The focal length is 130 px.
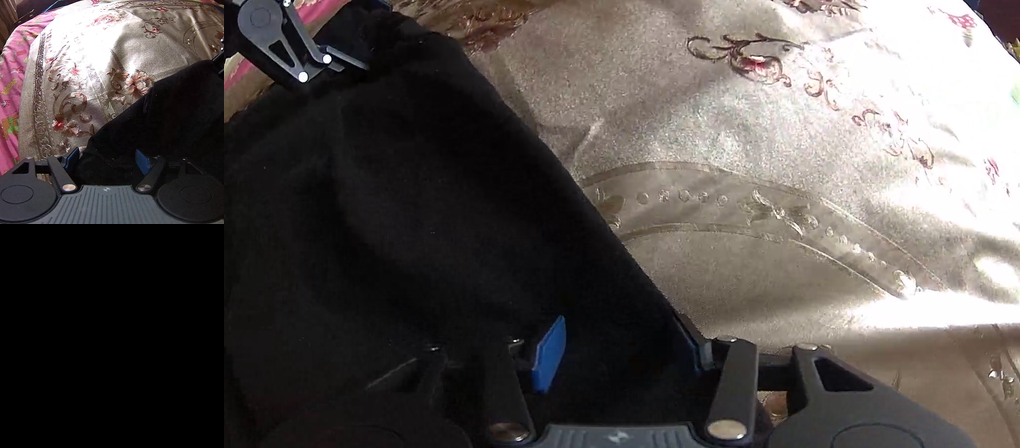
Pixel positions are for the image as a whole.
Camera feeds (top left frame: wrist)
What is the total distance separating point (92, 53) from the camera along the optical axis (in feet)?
0.761

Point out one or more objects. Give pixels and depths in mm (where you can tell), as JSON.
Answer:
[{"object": "black pants", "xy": [183, 121]}, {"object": "pink quilt", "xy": [9, 90], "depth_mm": 255}]

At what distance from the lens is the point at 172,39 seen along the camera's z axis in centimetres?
23.0

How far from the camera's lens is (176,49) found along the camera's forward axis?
21.0cm

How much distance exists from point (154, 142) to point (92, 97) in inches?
4.06

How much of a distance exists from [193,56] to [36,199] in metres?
0.293

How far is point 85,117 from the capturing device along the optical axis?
0.168 m

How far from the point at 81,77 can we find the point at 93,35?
0.149 metres

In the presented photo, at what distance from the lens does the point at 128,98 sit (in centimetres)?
17.1

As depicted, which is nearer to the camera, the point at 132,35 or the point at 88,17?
the point at 132,35

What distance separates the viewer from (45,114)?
0.185 meters

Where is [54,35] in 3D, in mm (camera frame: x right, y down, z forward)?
(-180, -249, 329)

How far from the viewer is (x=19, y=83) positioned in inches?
10.11

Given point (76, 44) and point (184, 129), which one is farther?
point (76, 44)

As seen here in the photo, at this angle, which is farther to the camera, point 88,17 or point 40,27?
point 40,27

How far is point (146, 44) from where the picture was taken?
0.734 feet

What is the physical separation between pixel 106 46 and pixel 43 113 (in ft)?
0.573

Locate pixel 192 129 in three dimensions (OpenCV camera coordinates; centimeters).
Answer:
(9.6, 1.9, 12.9)
